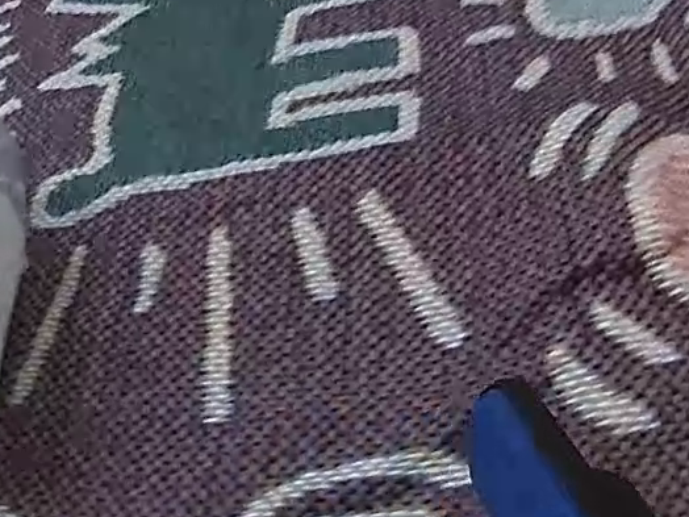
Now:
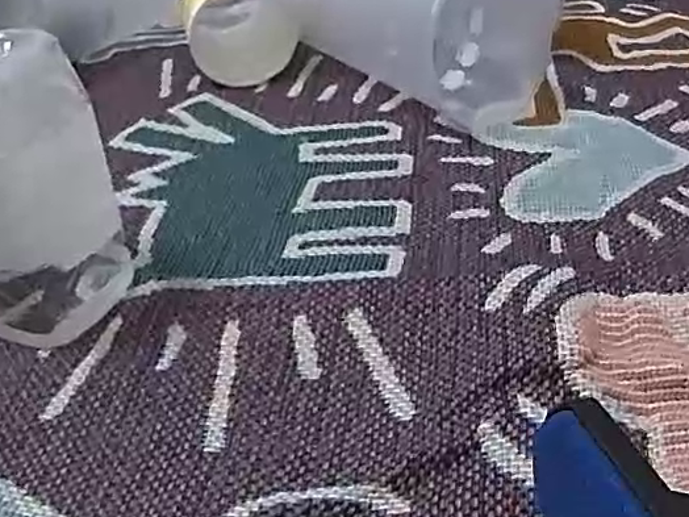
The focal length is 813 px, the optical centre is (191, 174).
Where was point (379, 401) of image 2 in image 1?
[416, 322]
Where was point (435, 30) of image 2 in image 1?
out of view
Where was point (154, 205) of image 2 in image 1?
[107, 81]
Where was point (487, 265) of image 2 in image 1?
[525, 108]
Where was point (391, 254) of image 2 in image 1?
[402, 105]
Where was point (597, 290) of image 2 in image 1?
[669, 131]
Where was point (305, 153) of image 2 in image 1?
out of view
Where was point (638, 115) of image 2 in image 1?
out of view
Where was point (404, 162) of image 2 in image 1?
out of view
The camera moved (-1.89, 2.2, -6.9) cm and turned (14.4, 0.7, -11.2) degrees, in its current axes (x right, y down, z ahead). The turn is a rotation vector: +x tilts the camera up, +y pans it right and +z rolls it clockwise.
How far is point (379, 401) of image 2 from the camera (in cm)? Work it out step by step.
In image 1: (416, 322)
Lens distortion: too large to triangulate
Depth by eye: about 25.1 cm
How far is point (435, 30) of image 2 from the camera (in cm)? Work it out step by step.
In image 1: out of view, so can't triangulate
Depth by eye: about 35.4 cm
